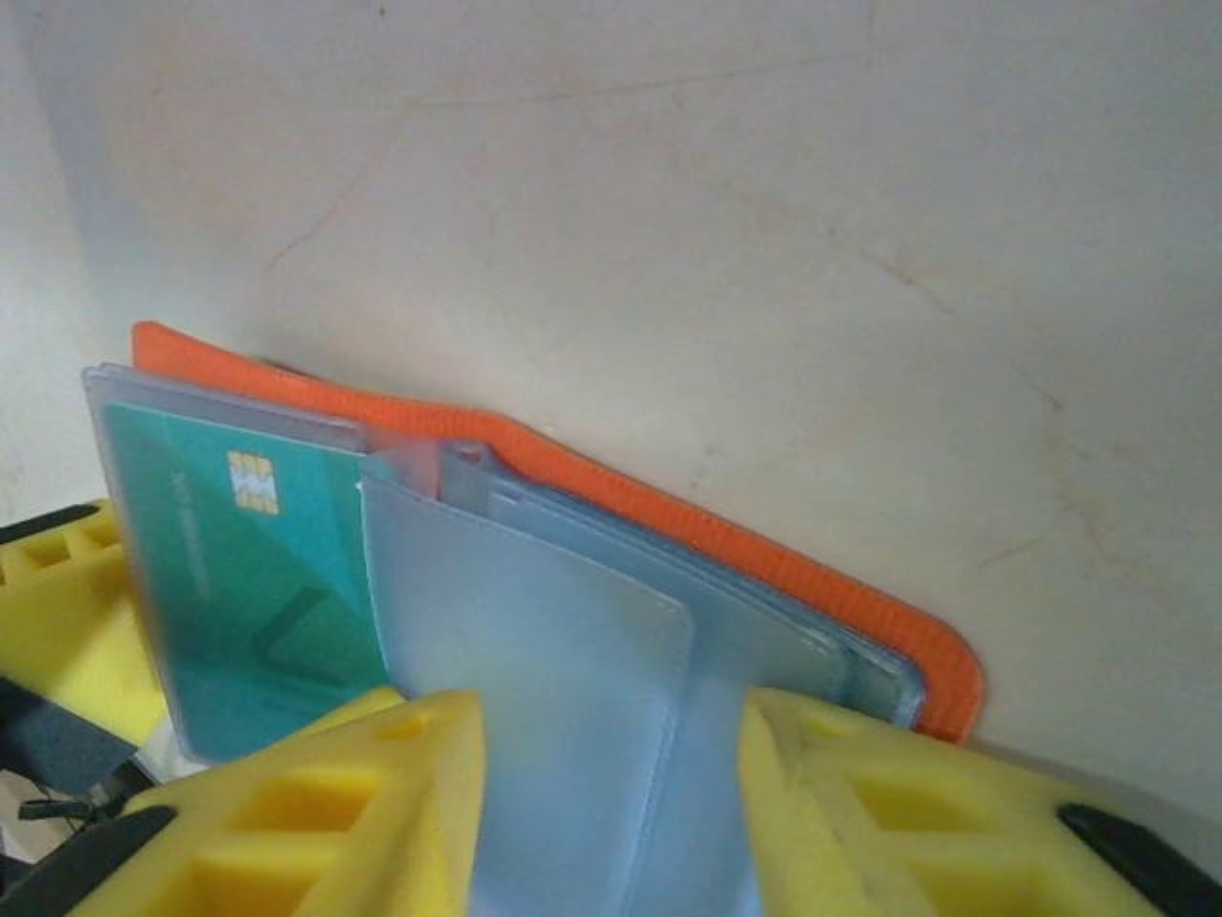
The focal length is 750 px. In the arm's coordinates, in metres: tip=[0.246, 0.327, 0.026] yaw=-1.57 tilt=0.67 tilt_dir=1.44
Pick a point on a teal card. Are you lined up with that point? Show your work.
Teal card: at (243, 516)
Spot straight below the gripper: (653, 695)
Offset right in the image ~ -0.075 m
Offset up in the image ~ 0.009 m
Image right, in the arm's axes = (cos(yaw), sin(yaw)) = (cos(-1.57), sin(-1.57)) = (0.001, -1.000)
Image up, in the arm's axes = (-sin(yaw), cos(yaw)) = (1.000, 0.001)
Move = offset right * image right + offset up * image up = -0.075 * (0.001, -1.000) + 0.009 * (1.000, 0.001) = (0.009, 0.075) m
Target = tip + move = (0.246, 0.327) + (0.009, 0.075) = (0.255, 0.402) m
Distance to move = sqrt(0.009**2 + 0.075**2) = 0.076 m
Lined up (within 0.02 m)? 0.076 >= 0.02, so no
